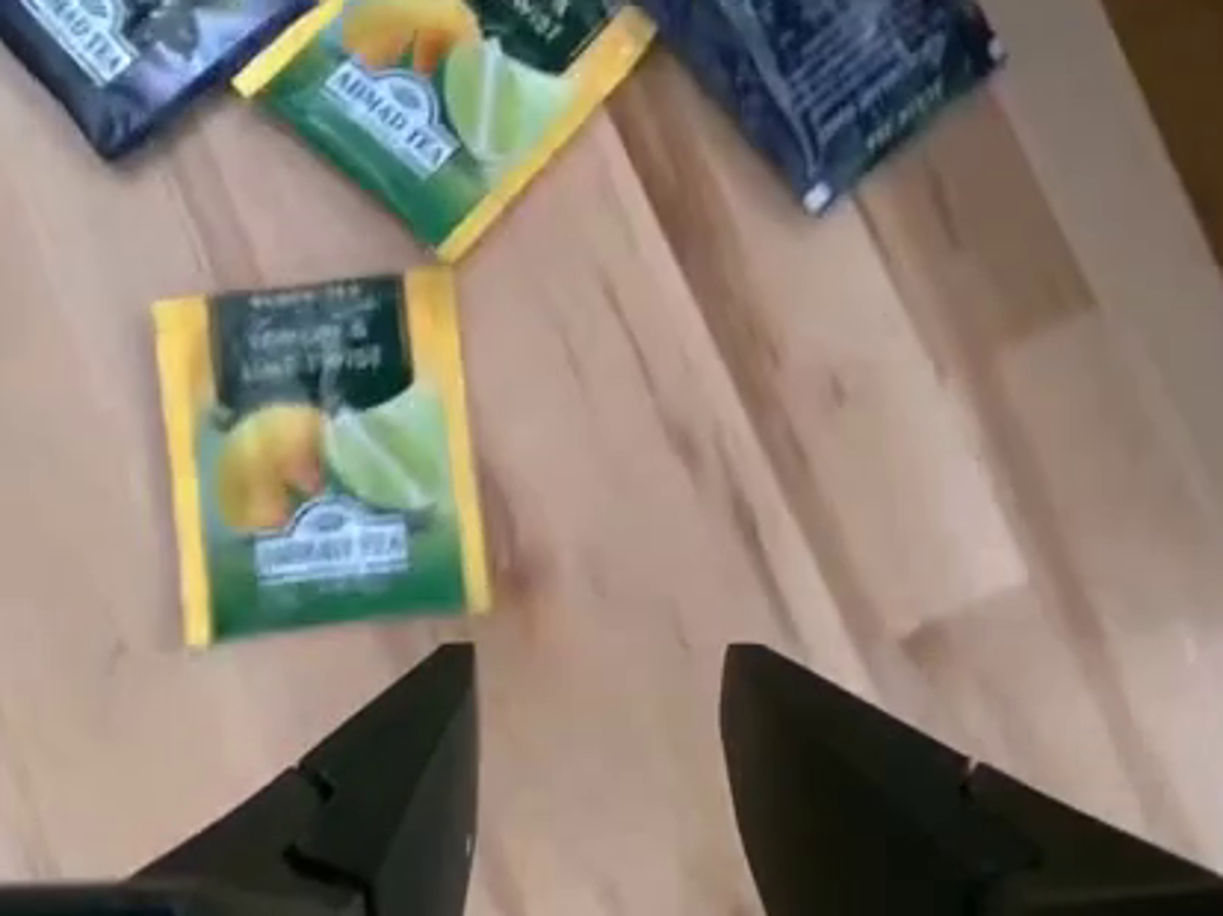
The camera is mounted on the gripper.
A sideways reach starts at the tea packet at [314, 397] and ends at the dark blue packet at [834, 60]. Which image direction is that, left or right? Right.
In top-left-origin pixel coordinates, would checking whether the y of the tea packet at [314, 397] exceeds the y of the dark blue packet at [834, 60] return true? Yes.
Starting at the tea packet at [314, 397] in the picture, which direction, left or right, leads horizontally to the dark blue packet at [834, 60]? Right.
